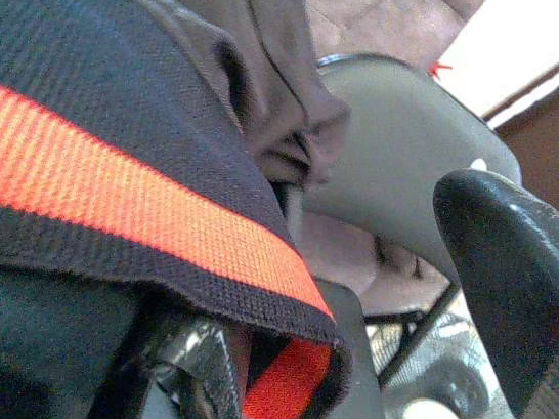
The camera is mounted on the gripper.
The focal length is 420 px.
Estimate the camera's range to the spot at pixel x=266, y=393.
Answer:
approximately 8.2 cm
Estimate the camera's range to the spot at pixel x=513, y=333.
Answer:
approximately 7.2 cm
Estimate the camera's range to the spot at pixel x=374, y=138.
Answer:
approximately 42.5 cm
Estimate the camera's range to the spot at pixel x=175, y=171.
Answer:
approximately 6.6 cm
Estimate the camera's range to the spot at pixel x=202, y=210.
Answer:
approximately 6.6 cm
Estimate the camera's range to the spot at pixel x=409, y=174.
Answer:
approximately 46.8 cm
